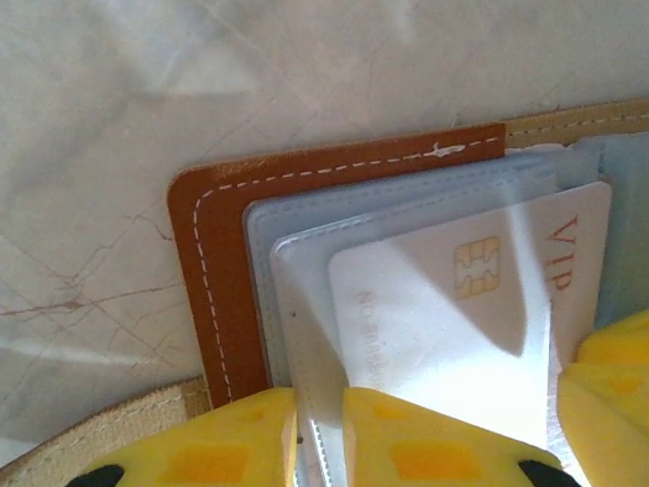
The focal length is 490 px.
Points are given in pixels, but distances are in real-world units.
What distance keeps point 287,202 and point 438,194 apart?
25mm

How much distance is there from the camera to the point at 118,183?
0.073 m

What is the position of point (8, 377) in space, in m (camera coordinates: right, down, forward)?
(-0.054, 0.023, 0.082)

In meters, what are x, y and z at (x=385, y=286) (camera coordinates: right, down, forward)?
(0.010, 0.007, 0.084)

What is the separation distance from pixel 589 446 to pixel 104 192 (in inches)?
3.70

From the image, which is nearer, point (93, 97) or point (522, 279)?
point (93, 97)

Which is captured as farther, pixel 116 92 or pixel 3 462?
pixel 3 462

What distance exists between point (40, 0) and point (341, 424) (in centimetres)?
8.5

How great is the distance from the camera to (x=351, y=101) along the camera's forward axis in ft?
0.255

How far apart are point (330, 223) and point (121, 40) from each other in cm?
4.0

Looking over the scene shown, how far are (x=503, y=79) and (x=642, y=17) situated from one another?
1.12 inches

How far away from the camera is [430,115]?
0.271 ft

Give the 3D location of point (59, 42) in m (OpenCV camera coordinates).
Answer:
(-0.036, -0.027, 0.063)

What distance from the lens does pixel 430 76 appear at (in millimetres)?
80

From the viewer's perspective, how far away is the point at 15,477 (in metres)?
0.083

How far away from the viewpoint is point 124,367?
0.087m

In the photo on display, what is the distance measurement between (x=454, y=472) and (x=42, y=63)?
3.19 inches

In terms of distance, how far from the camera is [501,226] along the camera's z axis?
0.086 metres

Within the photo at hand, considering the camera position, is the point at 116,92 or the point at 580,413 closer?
the point at 116,92

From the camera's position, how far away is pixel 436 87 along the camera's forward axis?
8.1 cm

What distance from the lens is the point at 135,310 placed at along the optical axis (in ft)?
0.272
